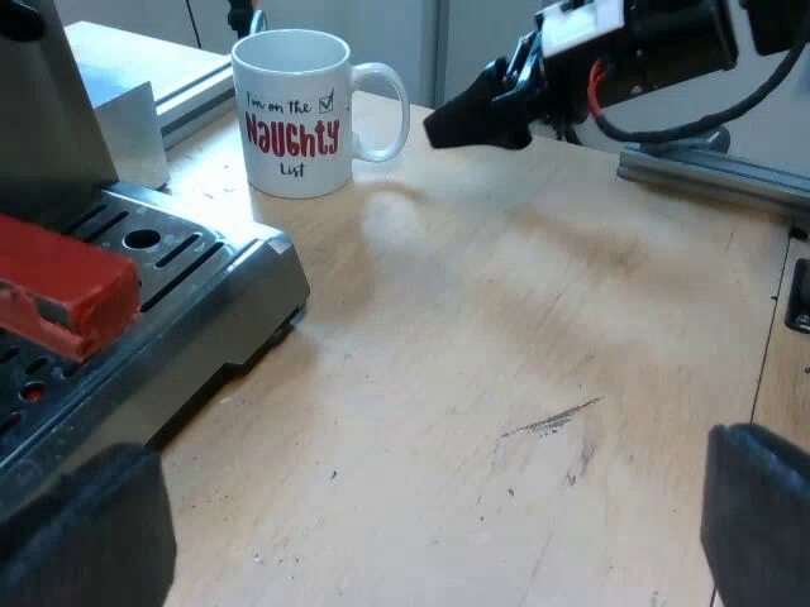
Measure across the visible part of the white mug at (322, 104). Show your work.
Real size: about 11.8 cm
Edge pixels: (312, 31), (334, 190)
Size in pixels = sqrt((334 - 312)^2 + (190 - 31)^2) = 161 px
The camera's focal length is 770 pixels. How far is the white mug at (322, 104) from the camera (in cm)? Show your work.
Distance = focal length * real size / size in pixels = 770 * 11.8 / 161 = 56.4 cm
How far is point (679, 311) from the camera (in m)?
0.481
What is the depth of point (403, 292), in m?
0.484
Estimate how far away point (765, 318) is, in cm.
48.1
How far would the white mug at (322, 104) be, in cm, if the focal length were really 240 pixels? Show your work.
Distance = focal length * real size / size in pixels = 240 * 11.8 / 161 = 17.6 cm
